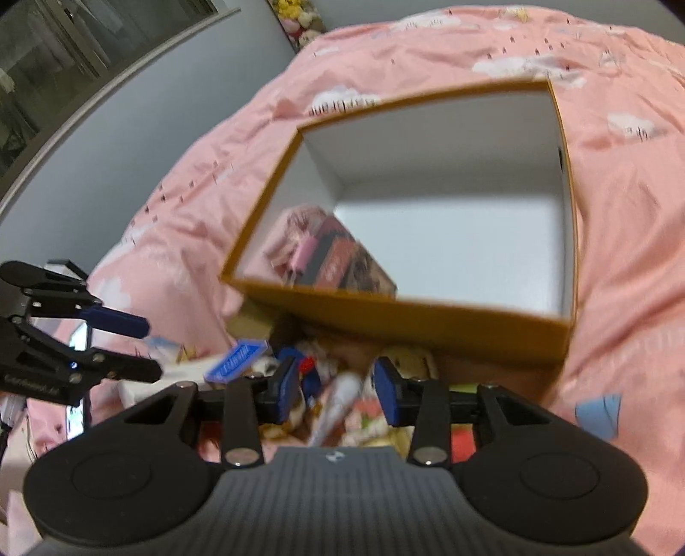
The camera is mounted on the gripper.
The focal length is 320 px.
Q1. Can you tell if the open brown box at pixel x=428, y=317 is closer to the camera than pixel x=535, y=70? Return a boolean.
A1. True

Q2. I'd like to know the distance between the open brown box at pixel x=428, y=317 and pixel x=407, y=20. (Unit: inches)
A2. 47.5 inches

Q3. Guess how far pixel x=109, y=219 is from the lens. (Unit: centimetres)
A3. 117.1 centimetres

